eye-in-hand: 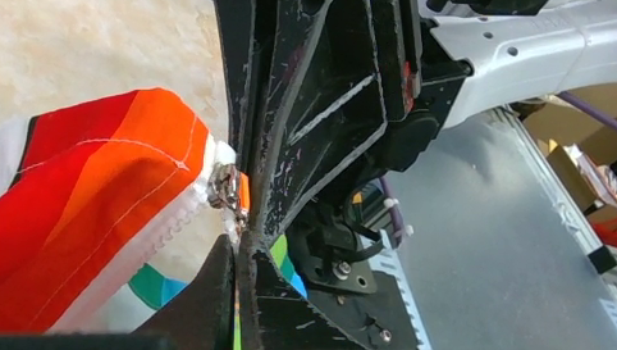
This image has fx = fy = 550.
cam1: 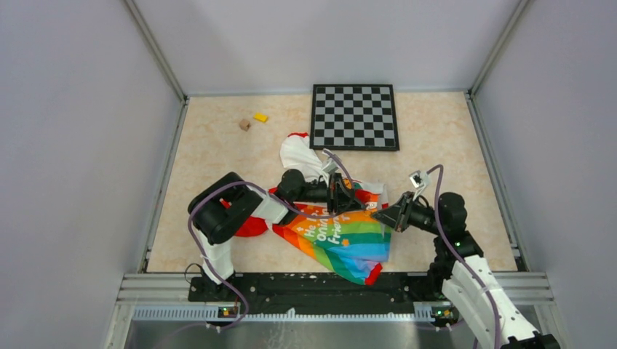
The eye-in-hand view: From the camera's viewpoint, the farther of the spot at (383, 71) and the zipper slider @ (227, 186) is the spot at (383, 71).
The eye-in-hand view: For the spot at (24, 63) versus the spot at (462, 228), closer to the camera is the spot at (24, 63).
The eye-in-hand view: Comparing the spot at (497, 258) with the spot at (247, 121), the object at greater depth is the spot at (497, 258).
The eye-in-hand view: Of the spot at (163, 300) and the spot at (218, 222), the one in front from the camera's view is the spot at (163, 300).
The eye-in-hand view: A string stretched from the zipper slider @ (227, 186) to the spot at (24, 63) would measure 10 inches.
